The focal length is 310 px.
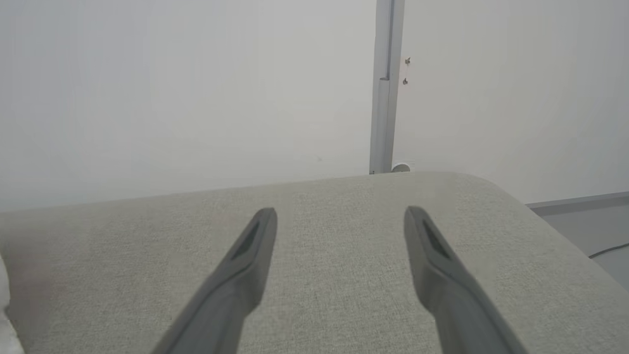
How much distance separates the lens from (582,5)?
0.560 metres

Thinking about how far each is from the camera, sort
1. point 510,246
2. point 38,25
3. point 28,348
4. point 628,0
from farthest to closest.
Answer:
1. point 628,0
2. point 38,25
3. point 510,246
4. point 28,348

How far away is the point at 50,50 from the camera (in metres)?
0.439

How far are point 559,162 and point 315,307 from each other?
2.647 ft

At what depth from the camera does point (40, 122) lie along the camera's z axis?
480mm

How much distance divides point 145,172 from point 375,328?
47.6 cm

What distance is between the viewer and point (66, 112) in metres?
0.480

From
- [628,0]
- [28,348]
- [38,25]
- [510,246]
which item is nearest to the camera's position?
[28,348]

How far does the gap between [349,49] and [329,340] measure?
44.1 centimetres

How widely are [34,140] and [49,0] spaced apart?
0.211 metres

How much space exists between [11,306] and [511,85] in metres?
0.803

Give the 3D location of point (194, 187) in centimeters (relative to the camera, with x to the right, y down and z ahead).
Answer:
(-21.5, 1.9, 57.8)

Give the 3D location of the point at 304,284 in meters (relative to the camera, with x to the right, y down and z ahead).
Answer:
(-0.008, 0.089, 0.263)

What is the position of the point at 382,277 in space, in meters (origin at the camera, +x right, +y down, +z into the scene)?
(0.058, 0.086, 0.269)

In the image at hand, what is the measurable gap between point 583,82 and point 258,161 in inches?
28.79

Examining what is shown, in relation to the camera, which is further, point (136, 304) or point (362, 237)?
point (362, 237)

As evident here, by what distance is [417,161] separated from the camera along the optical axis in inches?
26.44

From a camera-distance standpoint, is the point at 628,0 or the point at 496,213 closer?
the point at 496,213

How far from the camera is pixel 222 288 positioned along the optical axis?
7.9 centimetres

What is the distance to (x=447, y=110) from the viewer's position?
623 millimetres

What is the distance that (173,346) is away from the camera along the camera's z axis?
0.064m

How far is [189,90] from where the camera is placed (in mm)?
499
